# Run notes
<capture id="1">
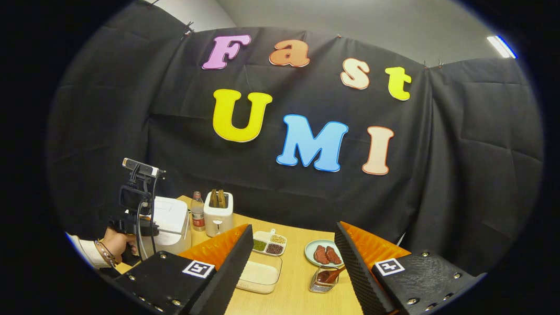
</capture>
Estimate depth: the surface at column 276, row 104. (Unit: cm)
The camera is 83.5 cm from the surface at column 276, row 104.

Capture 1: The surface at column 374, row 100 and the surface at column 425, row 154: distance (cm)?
Straight line: 48.0 cm.

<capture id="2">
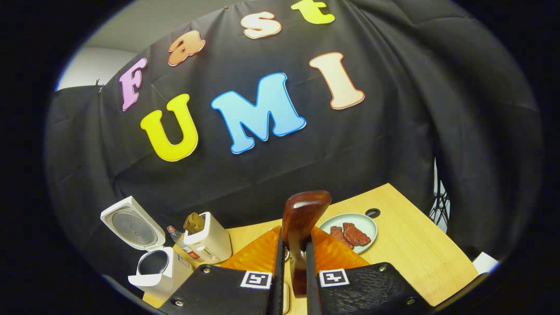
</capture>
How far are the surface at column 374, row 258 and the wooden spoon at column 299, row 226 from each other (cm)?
41.0 cm

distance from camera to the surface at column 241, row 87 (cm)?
Roughly 64.5 cm from the viewpoint.

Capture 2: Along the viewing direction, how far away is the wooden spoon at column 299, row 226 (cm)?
9.7 cm.

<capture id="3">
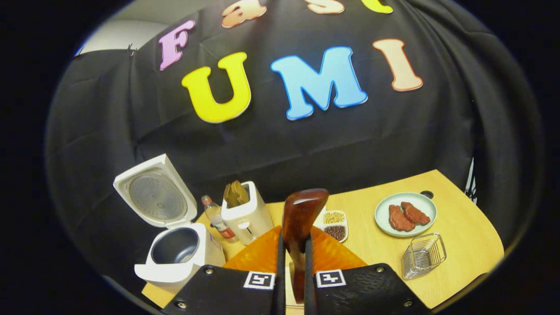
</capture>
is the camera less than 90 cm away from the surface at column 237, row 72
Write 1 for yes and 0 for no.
1

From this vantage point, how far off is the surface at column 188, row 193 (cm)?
41.6 cm or so.

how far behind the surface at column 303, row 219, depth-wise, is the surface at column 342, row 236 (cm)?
31.1 cm behind.

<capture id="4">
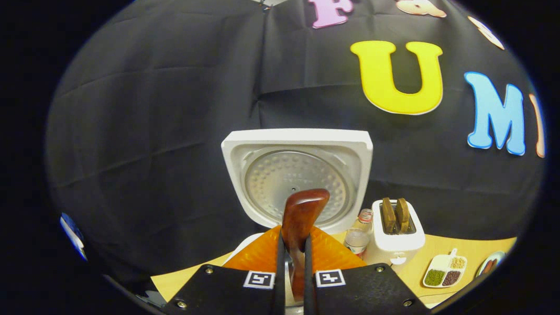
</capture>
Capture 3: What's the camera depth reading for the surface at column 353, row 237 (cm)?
The surface at column 353, row 237 sits about 40.0 cm away.

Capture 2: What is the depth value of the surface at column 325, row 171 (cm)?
I'd estimate 72.0 cm.

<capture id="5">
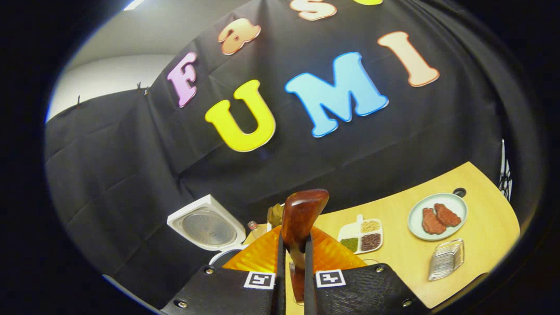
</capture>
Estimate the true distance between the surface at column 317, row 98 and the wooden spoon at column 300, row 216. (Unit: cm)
Roughly 61.8 cm.

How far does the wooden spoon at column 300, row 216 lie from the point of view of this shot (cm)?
Somewhere near 9.6 cm.

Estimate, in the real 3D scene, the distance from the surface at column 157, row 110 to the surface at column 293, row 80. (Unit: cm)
~94.0 cm

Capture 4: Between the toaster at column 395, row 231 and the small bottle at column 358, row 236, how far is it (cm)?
I'd say 8.8 cm.

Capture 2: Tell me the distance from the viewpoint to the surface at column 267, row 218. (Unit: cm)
Estimated at 79.9 cm.

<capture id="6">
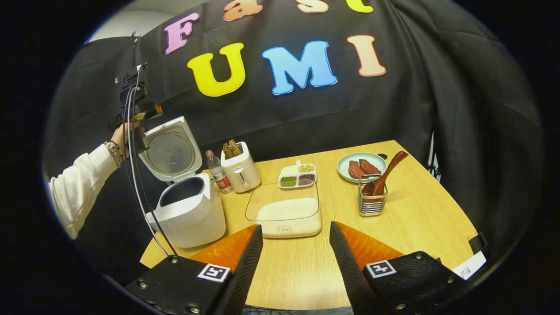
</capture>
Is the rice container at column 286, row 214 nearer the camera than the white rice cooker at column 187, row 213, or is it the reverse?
The white rice cooker, it seems.

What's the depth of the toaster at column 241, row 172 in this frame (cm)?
Depth: 64.1 cm.

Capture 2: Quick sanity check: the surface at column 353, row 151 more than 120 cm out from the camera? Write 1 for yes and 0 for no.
0

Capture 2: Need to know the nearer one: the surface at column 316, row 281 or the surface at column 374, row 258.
That would be the surface at column 316, row 281.

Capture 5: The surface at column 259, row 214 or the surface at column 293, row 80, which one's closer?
The nearer one is the surface at column 293, row 80.

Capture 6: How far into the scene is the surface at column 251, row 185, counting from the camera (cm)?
68.5 cm from the camera.

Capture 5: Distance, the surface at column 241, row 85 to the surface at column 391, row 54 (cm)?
Best guess: 66.2 cm.

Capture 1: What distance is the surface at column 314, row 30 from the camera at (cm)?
Estimated at 76.8 cm.

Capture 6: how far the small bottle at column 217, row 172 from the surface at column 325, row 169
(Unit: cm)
It comes to 45.0 cm.

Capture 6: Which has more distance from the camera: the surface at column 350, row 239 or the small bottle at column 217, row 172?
The small bottle at column 217, row 172 is further away.

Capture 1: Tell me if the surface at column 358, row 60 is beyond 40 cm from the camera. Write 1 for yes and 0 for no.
1

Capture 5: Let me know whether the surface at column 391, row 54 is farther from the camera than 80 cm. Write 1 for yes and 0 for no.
0

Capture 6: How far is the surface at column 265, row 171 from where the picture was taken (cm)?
80.8 cm from the camera.

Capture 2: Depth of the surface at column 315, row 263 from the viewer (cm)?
About 7.7 cm from the camera.

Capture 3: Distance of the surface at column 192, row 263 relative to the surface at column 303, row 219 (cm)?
It's about 36.7 cm.

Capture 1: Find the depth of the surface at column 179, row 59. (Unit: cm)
79.1 cm or so.

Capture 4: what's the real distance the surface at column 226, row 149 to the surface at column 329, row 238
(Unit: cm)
They're about 20.3 cm apart.

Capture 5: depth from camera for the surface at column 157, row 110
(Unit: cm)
Estimated at 88.1 cm.

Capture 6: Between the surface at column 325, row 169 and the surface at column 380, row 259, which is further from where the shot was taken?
The surface at column 325, row 169 is farther.

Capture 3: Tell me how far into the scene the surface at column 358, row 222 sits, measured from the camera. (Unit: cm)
Estimated at 44.9 cm.

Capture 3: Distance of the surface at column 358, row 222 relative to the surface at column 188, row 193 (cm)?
approx 51.8 cm

